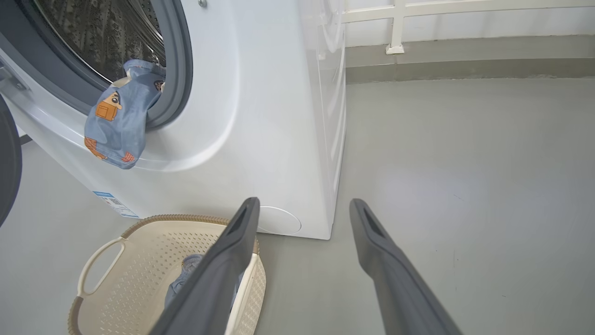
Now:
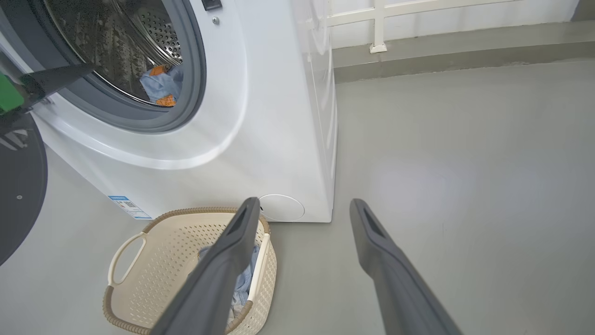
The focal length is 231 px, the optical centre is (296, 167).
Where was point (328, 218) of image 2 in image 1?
[327, 235]
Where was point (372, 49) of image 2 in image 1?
[388, 50]
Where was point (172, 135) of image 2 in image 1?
[159, 133]
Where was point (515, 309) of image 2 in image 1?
out of view
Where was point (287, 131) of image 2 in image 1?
[284, 139]
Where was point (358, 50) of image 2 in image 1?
[373, 50]
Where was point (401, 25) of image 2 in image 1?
[420, 27]
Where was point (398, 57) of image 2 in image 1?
[415, 60]
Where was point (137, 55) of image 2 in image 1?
[134, 41]
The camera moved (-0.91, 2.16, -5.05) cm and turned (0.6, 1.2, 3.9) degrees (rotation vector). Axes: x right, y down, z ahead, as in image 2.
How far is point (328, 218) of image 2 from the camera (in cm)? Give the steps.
Same point in image 1: (327, 235)
Lens distortion: small
With the camera's turn undone = (327, 235) rotated by (-0.6, -1.2, -3.9) degrees = (327, 235)
Parallax in y = 235 - 218 = 17 px
Pixels from centre = 235 - 167 = 68 px
Depth = (focal length × move down - pixels from centre × move ahead) / parallax = (231 × 2.16 - 68 × (-5.05)) / 17 = (498.96 - (-343.4)) / 17 = 842.36 / 17 = 49.6 cm
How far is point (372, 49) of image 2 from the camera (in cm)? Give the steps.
Same point in image 1: (388, 50)
Lens distortion: small
With the camera's turn undone = (388, 50) rotated by (-0.6, -1.2, -3.9) degrees = (374, 48)
Parallax in x = 374 - 372 = 2 px, too small to triangulate
Estimated depth ≈ 94.4 cm
